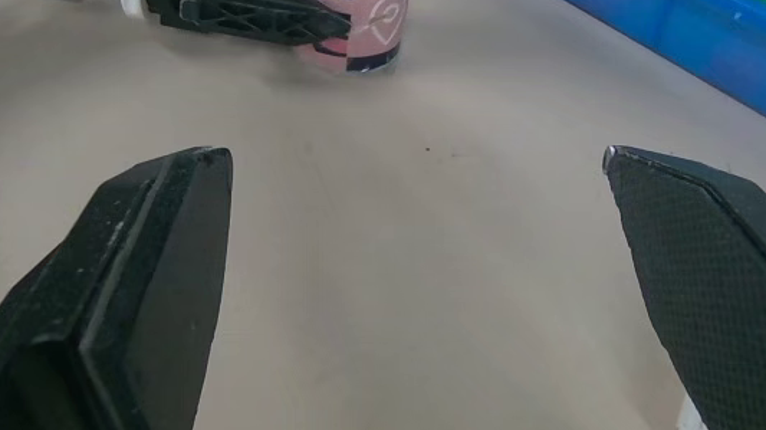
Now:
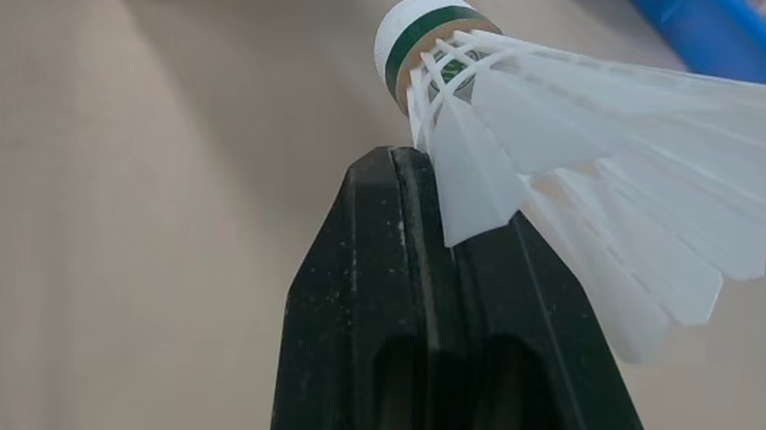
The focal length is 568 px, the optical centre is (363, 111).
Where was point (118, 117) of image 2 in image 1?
out of view
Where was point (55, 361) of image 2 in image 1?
out of view
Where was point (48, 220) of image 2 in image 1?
out of view
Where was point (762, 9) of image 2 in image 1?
out of view
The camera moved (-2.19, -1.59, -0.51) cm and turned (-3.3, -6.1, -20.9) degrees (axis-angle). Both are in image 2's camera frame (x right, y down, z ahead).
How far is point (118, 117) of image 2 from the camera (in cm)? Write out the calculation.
Match in image 1: out of view, so can't triangulate
Estimated depth ≈ 22.1 cm
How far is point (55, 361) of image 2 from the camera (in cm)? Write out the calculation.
Match in image 1: out of view, so can't triangulate
Estimated depth ≈ 16.3 cm
